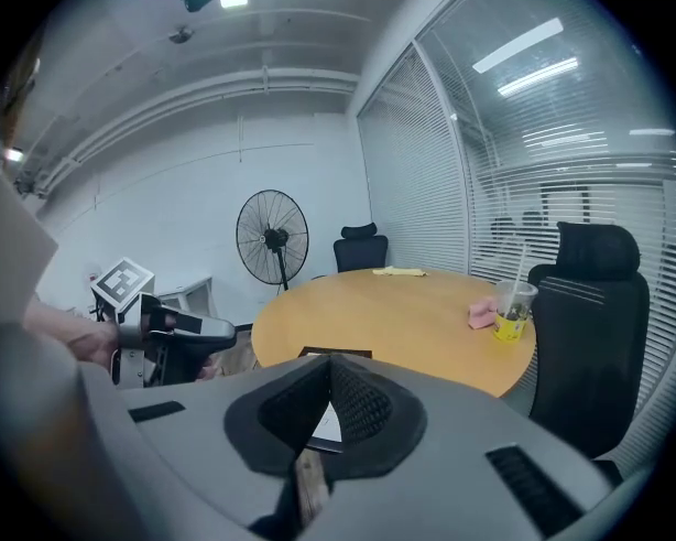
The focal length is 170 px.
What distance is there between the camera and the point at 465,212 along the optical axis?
0.748 metres

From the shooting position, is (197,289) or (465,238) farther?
(197,289)

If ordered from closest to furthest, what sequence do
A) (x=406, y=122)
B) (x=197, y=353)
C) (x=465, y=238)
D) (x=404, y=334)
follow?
(x=197, y=353)
(x=404, y=334)
(x=465, y=238)
(x=406, y=122)

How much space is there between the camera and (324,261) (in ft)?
6.252

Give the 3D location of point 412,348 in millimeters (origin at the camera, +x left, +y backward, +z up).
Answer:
(-162, -326, -169)

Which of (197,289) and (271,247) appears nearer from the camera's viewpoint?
(271,247)

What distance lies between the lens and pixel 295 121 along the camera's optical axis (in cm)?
160.3

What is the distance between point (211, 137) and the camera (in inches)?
54.03

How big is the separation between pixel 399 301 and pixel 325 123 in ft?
7.439

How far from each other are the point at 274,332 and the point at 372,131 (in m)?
1.880

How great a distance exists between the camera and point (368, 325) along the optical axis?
0.446 meters

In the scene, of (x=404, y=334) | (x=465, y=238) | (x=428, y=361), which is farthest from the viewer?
(x=465, y=238)

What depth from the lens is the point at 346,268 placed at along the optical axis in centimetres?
155.3

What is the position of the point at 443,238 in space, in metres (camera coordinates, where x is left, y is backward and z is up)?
(-0.653, -0.931, 0.198)

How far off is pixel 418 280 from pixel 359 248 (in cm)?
83.1

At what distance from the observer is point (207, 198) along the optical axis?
1.502 m

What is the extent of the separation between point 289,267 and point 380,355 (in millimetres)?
1188

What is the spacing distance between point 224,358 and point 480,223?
225.1 centimetres

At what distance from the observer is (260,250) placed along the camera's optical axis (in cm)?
136.8

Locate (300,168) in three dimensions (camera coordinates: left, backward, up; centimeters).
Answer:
(43.0, -170.4, 117.3)

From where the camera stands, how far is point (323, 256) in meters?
1.895

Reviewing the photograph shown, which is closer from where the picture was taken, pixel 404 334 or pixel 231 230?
pixel 404 334

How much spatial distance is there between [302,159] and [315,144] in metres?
0.254
